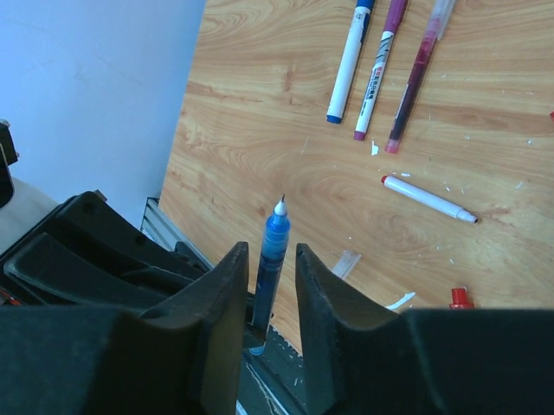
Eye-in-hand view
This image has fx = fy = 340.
How far is the red cap at pixel (x=459, y=294) beyond where the jaws currently end, along the gripper axis in mm? Digits only. 22
Current distance from fingertips to the blue-ended pen at pixel (x=278, y=224) in mm? Digits only. 24
Sideways adjustment for the red cap at pixel (x=459, y=294) in mm? Digits only. Count right as positive. 136
